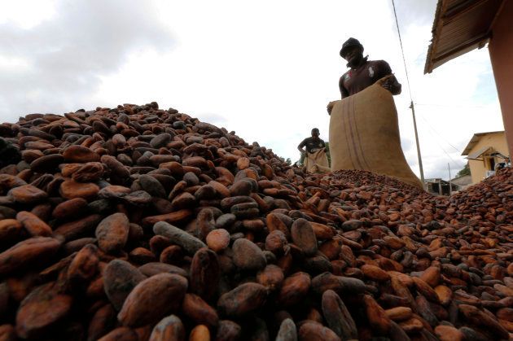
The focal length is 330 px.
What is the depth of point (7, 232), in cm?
80.5
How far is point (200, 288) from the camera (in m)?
0.79
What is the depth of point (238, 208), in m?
0.94
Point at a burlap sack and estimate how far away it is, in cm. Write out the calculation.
Position in the image: (369, 135)
Edge pixels: (349, 96), (418, 187)
Span in the image = √((418 - 349)² + (187 - 96)²) = 114 px
True span ≈ 92.0 cm
Distance from the camera = focal length · true span / span in the image = 330 · 92.0 / 114 = 266.3 cm
